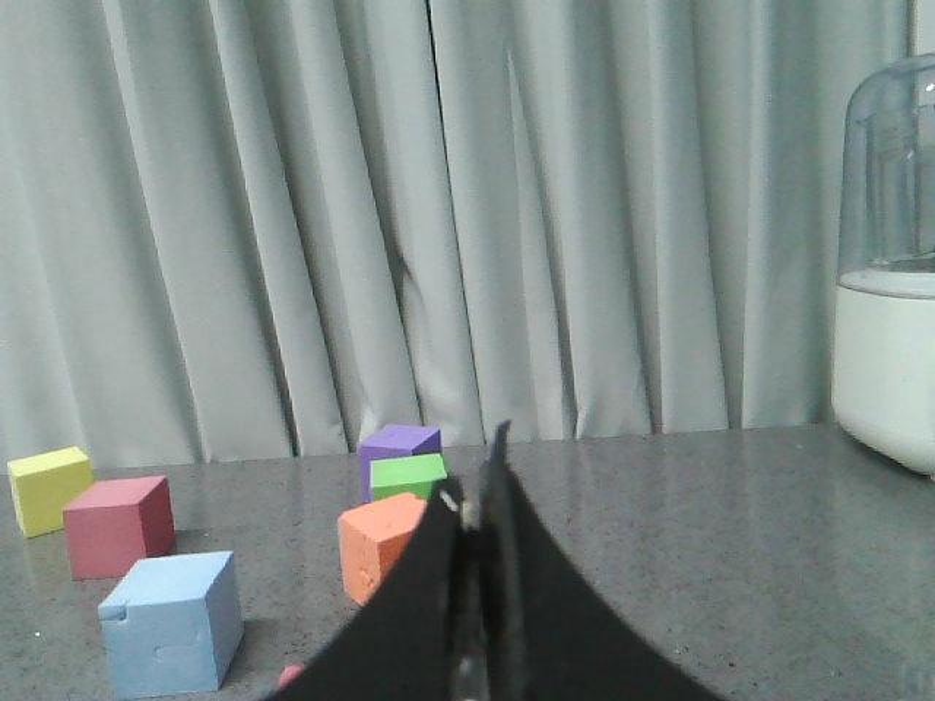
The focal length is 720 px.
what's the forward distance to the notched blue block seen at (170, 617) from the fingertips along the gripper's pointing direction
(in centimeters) 23.8
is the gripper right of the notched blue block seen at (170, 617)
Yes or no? Yes
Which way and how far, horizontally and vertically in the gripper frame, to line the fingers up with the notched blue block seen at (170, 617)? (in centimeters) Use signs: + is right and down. -17.5, 23.1
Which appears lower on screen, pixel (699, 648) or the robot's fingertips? Pixel (699, 648)
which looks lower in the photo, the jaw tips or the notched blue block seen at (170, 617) The notched blue block seen at (170, 617)
